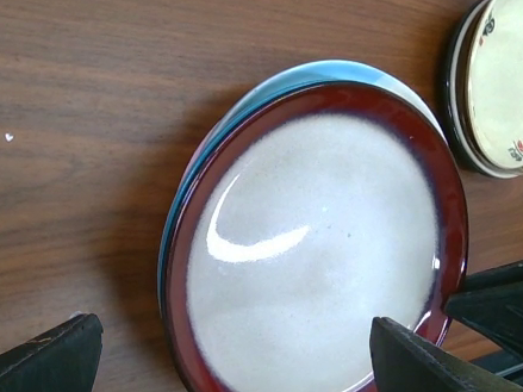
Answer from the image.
### In this wrist-cam shot, is the pale plate located at (521,66) right of the fingers? (yes/no)
Yes.

### Along the approach axis, how far is the pale plate located at (521,66) ahead of the jaws?
Something like 29.6cm.

